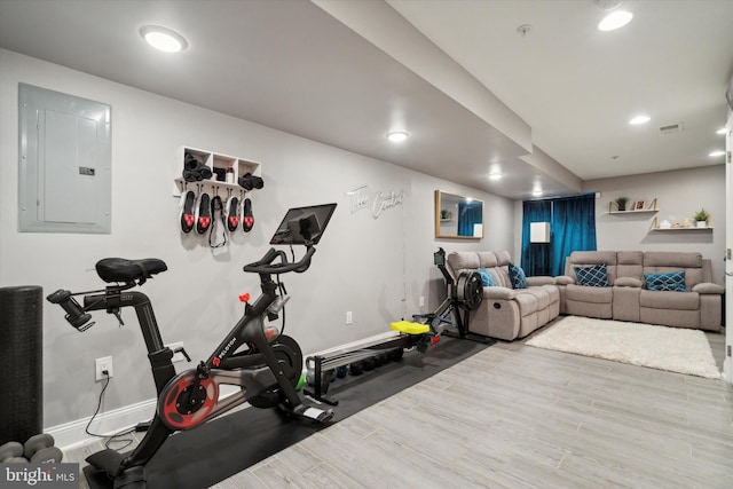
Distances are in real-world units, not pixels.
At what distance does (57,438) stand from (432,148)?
3676 mm

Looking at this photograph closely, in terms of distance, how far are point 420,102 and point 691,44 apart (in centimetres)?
182

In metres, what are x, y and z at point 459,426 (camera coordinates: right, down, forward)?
(0.60, 1.17, 2.17)

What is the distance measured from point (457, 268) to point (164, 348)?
12.5 feet

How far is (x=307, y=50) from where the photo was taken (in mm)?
1843

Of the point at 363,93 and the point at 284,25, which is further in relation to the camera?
the point at 363,93

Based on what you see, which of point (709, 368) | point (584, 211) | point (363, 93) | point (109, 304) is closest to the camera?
point (109, 304)

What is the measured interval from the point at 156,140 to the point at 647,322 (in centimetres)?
639

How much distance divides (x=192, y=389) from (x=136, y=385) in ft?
2.52

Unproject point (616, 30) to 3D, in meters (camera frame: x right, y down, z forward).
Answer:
(1.58, -1.35, 2.13)

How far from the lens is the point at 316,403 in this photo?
248cm

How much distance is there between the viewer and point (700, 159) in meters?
5.02

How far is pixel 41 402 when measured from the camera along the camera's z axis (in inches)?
66.9

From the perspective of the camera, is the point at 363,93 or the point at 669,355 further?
the point at 669,355

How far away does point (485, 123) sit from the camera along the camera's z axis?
9.45 ft

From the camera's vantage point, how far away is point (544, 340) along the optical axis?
4.12 metres

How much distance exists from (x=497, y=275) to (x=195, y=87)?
4.73m

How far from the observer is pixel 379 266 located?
4082mm

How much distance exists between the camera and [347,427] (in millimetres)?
2174

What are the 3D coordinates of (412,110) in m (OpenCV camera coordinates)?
(0.36, -1.05, 2.64)

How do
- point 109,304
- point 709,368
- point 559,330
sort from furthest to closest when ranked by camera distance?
point 559,330 > point 709,368 > point 109,304

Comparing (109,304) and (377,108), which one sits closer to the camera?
(109,304)

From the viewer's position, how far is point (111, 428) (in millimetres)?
2092
